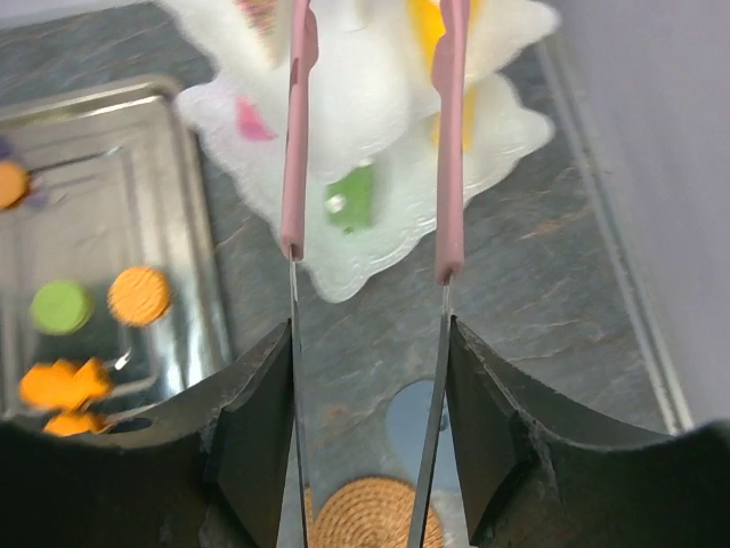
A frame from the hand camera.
> I'm about to grab the round orange pastry at [139, 293]. How wide is it?
5.2 cm
> Camera distance of the round orange pastry at [139, 293]?
41.1 cm
